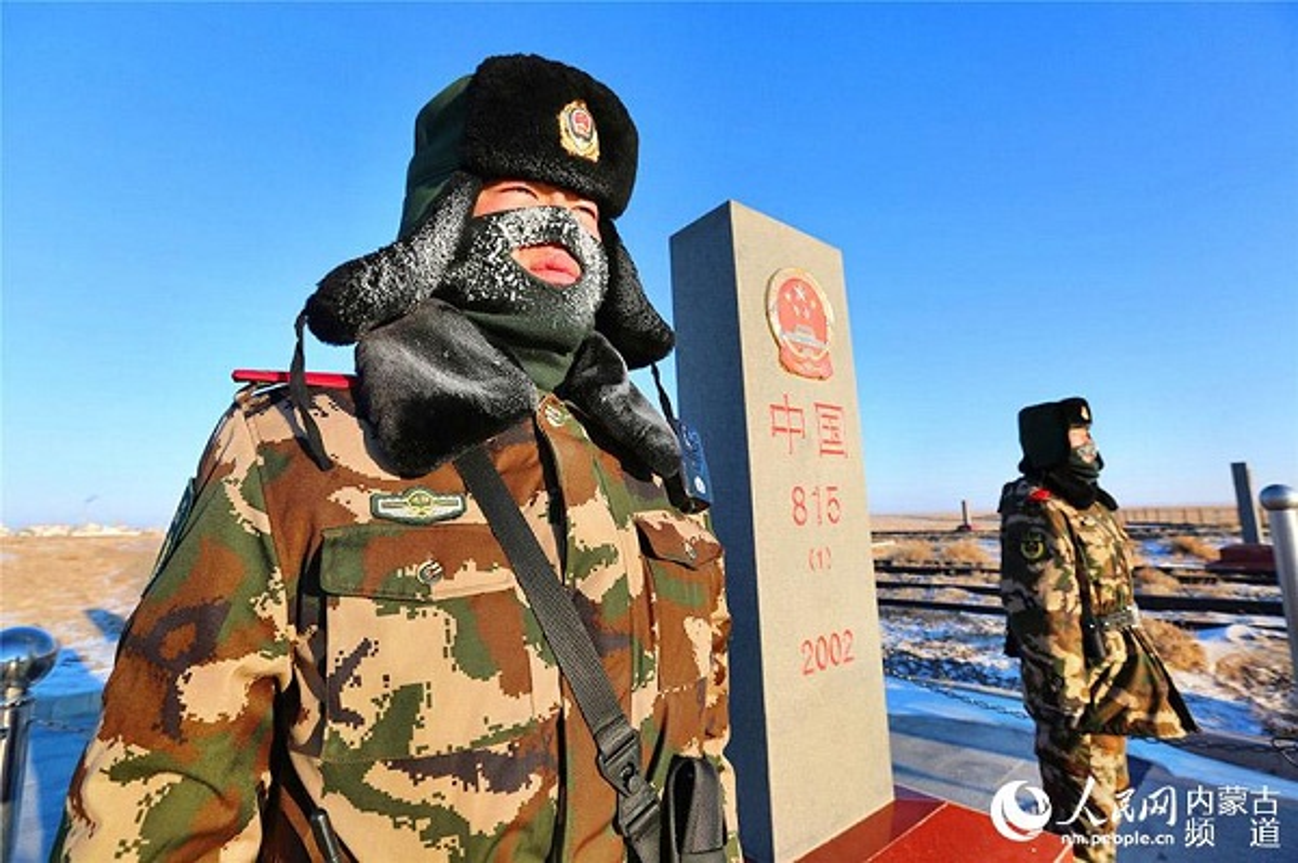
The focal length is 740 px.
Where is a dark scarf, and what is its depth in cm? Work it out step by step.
Location: (489, 392)
Edge pixels: (358, 373), (665, 420)
Size in the image = sqrt((665 - 358)^2 + (420 - 373)^2) = 311 px
Physical size: about 30.1 cm
Distance = focal length * physical size / size in the image = 740 * 30.1 / 311 = 71.6 cm
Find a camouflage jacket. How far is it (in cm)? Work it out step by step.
Location: (1071, 604)
Edge pixels: (1020, 479), (1130, 734)
Size in the image = sqrt((1130 - 1020)^2 + (734 - 479)^2) = 278 px
Physical size: about 60.2 cm
Distance = focal length * physical size / size in the image = 740 * 60.2 / 278 = 160.2 cm
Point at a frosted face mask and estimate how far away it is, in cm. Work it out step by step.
Location: (520, 288)
Edge pixels: (457, 256), (598, 306)
Size in the image = sqrt((598 - 457)^2 + (306 - 256)^2) = 150 px
Physical size: about 16.1 cm
Distance = focal length * physical size / size in the image = 740 * 16.1 / 150 = 79.4 cm
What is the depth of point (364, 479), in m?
0.672
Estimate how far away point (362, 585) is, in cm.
63.3
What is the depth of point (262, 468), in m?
0.650
